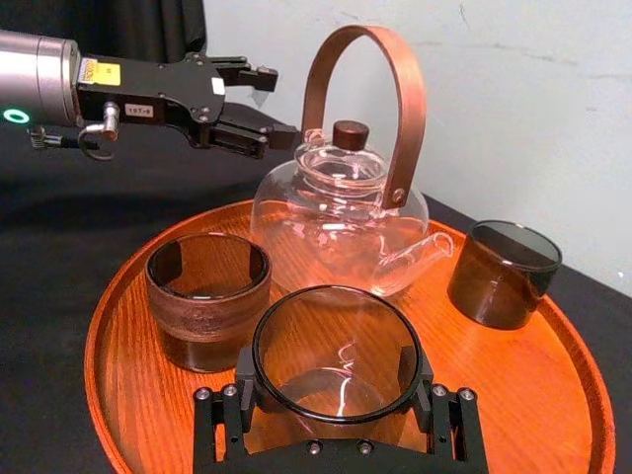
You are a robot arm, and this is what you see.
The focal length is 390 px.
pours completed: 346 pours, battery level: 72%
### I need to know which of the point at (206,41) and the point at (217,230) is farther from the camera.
The point at (206,41).

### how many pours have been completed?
346 pours have been completed.

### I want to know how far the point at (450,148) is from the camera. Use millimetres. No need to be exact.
~476 mm.

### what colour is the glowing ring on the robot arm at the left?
the glowing ring is green.

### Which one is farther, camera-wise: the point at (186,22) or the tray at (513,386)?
The point at (186,22).

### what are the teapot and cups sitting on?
they're on a round tray with a raised rim, set on a dark surface.

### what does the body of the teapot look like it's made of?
it looks like clear glass.

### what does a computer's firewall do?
it filters network traffic to block unwanted or unsafe connections.

